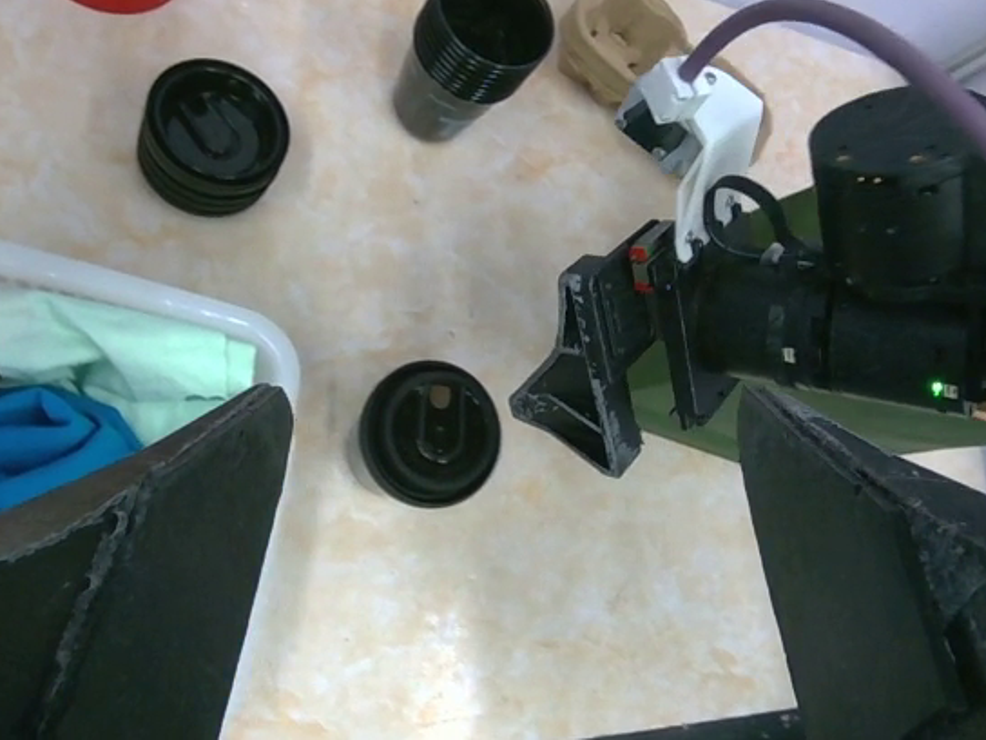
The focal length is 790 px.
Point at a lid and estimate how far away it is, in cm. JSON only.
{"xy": [432, 414], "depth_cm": 46.8}
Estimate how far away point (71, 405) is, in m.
0.393
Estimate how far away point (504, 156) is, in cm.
67.4
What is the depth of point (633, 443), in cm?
35.6
